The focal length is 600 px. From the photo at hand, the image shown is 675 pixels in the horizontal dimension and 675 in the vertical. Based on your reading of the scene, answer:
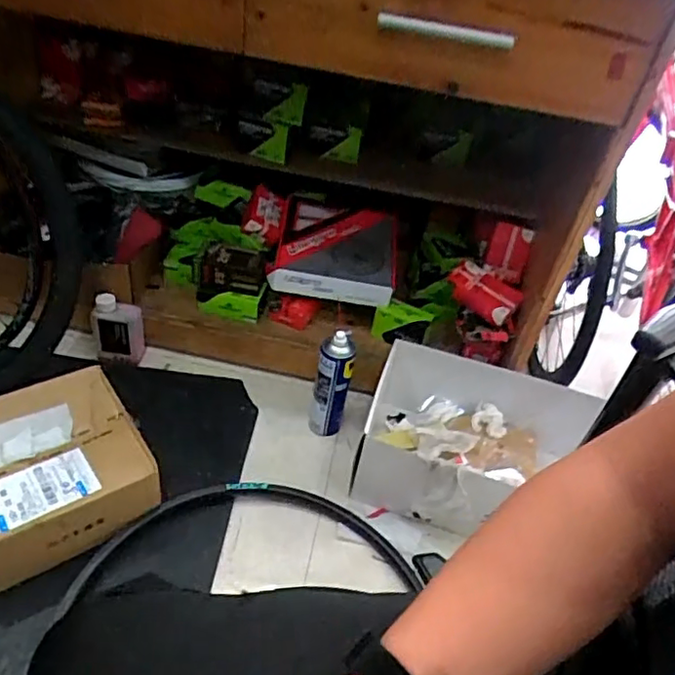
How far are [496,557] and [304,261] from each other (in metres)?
0.973

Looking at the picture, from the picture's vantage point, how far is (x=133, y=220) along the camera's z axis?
119.7cm

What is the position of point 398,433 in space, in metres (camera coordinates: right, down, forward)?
(0.121, 0.191, 1.187)

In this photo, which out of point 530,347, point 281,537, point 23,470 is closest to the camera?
point 23,470

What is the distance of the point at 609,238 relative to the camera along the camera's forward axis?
107.5cm

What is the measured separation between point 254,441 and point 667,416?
36.72 inches

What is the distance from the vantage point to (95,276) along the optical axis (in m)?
1.156

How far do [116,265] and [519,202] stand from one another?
826 millimetres

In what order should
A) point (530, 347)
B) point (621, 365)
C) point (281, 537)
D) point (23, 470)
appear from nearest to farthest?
point (23, 470)
point (281, 537)
point (530, 347)
point (621, 365)

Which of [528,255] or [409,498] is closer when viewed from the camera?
[409,498]

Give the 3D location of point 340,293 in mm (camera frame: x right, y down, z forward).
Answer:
(7, -93, 1252)

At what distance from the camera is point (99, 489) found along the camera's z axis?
89.2 cm

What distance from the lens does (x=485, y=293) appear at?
46.45 inches

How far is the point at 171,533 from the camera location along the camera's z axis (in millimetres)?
976

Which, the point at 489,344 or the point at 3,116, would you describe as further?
the point at 489,344

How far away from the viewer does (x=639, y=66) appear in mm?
859

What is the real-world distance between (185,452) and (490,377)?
0.628 meters

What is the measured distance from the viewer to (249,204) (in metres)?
1.275

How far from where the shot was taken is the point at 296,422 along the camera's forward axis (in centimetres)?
122.8

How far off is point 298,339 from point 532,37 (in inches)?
28.16

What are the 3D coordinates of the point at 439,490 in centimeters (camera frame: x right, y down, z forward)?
(16.6, 24.9, 97.6)

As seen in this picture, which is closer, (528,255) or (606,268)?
(606,268)

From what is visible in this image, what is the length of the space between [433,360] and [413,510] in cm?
30.2
